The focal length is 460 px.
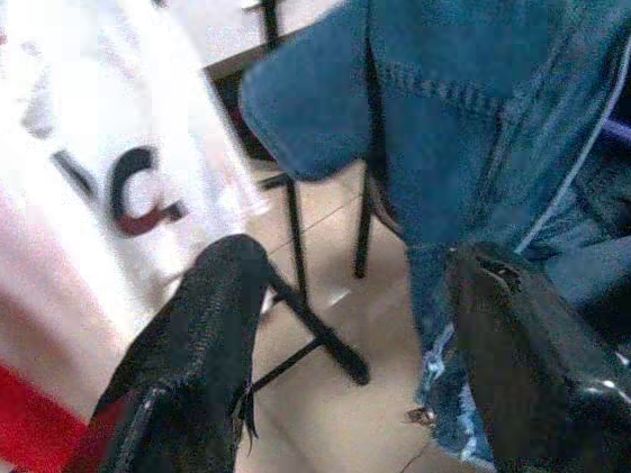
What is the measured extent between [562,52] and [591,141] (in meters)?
0.044

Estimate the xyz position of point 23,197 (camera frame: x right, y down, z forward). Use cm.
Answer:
(-23.3, -3.1, 36.3)

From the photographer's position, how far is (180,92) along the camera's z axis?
0.405 meters

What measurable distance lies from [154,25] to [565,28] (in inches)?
11.79

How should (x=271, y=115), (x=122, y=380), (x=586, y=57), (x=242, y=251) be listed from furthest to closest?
(x=271, y=115) > (x=586, y=57) > (x=242, y=251) > (x=122, y=380)

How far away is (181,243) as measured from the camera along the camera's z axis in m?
0.524

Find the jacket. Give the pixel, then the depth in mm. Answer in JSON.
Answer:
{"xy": [483, 99], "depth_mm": 250}

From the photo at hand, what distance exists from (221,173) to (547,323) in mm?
432

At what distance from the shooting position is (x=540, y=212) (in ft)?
0.783

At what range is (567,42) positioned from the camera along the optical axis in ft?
0.684

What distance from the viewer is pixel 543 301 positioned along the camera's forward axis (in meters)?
0.070

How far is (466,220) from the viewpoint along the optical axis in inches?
11.25

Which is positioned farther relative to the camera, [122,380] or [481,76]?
[481,76]

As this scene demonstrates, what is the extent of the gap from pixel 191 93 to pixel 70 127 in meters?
0.114

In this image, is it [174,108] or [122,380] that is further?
[174,108]

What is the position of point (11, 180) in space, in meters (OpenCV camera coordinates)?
(-0.234, -0.043, 0.351)

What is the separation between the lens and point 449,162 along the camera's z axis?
0.284 m

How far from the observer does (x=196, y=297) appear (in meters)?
0.075
